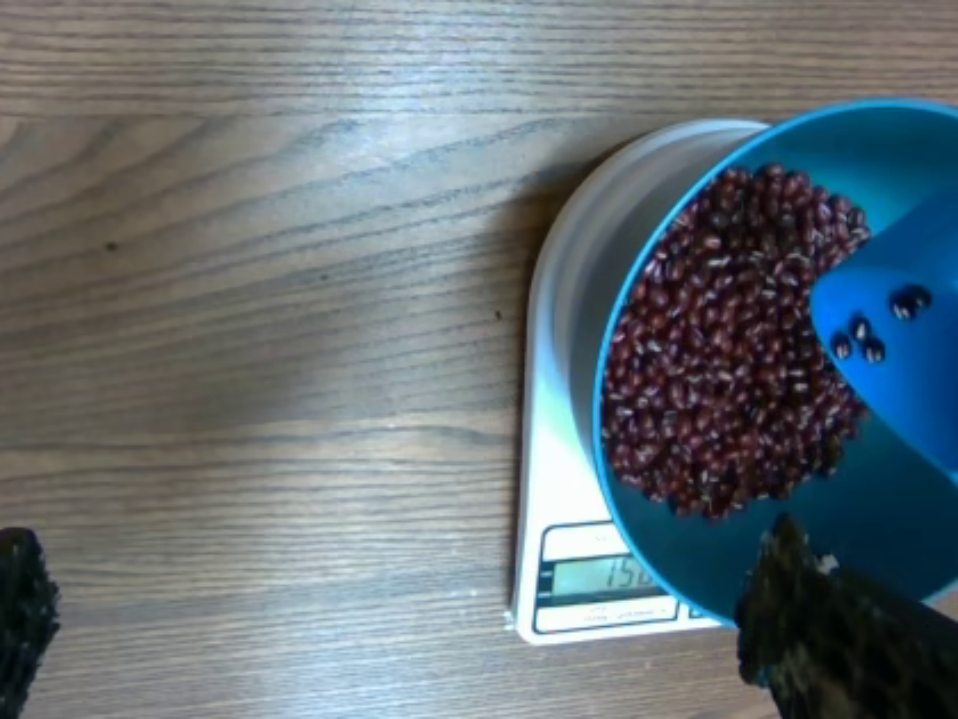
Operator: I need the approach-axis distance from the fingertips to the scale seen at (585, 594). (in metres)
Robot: 0.161 m or so.
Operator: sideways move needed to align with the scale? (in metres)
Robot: Just about 0.075 m to the right.
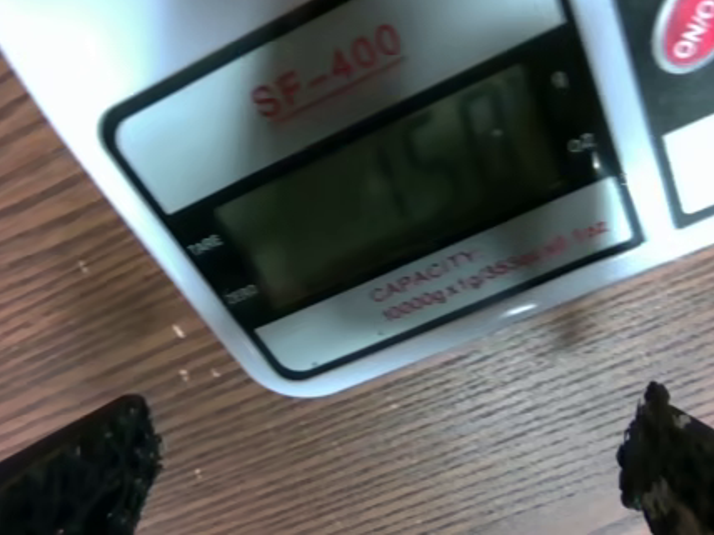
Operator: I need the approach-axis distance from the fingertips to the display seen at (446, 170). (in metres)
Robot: 0.009 m or so.
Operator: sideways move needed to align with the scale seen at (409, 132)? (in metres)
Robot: Just about 0.002 m to the right.
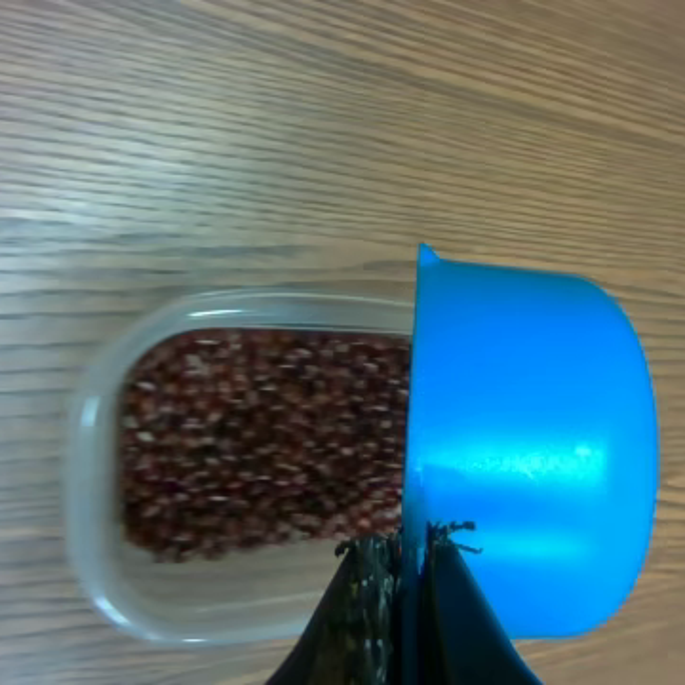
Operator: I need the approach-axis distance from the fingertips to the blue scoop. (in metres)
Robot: 0.015 m or so.
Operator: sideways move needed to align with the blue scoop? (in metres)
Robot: Just about 0.018 m to the right.
